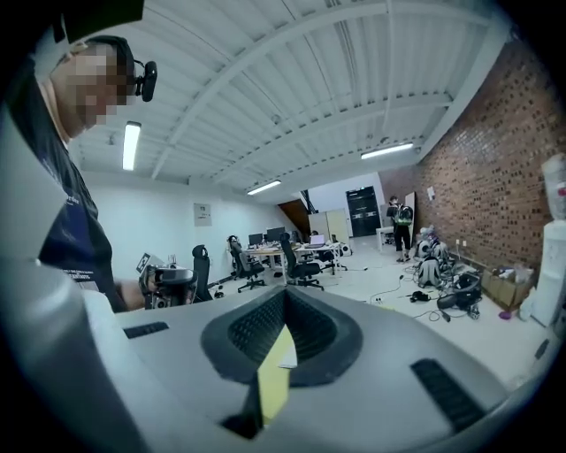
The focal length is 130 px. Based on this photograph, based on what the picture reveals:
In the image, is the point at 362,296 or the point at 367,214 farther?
the point at 367,214

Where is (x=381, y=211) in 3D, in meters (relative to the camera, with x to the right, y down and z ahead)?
(5.558, -0.675, 6.606)

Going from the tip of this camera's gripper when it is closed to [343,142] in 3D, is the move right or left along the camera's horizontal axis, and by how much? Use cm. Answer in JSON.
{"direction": "right", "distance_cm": 136.4}

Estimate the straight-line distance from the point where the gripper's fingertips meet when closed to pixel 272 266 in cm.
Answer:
424.7

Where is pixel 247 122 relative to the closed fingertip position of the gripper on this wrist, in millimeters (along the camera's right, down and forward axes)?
(-582, -1685, 1710)

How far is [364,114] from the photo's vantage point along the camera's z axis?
1550mm

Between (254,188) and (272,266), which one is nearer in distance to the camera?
(272,266)

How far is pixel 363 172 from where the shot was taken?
3.519m

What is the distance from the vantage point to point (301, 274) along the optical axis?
2.196 metres

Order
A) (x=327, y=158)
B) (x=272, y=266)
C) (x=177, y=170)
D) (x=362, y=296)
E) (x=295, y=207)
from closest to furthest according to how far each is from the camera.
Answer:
(x=362, y=296) → (x=177, y=170) → (x=327, y=158) → (x=272, y=266) → (x=295, y=207)

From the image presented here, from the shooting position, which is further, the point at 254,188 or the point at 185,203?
the point at 254,188

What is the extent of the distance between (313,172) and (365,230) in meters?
4.760

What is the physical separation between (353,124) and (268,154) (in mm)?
1764

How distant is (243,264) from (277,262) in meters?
2.078

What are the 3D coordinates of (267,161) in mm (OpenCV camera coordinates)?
(-412, -1586, 3210)

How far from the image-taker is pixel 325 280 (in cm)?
267.5

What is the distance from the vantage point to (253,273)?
8.589ft

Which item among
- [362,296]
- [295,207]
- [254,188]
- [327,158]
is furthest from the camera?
[295,207]

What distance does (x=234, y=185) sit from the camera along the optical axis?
4431mm

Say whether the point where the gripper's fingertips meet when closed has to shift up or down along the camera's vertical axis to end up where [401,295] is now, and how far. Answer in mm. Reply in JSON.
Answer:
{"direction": "down", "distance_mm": 978}

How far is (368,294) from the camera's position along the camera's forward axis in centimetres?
174.1

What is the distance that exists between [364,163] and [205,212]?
470.4 centimetres

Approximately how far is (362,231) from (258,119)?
23.126 ft

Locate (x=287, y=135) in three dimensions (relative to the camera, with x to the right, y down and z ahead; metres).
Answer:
(0.077, -1.639, 2.230)

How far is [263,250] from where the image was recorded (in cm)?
328.3

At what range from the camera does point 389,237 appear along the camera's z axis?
5.021 m

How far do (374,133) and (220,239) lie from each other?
15.303ft
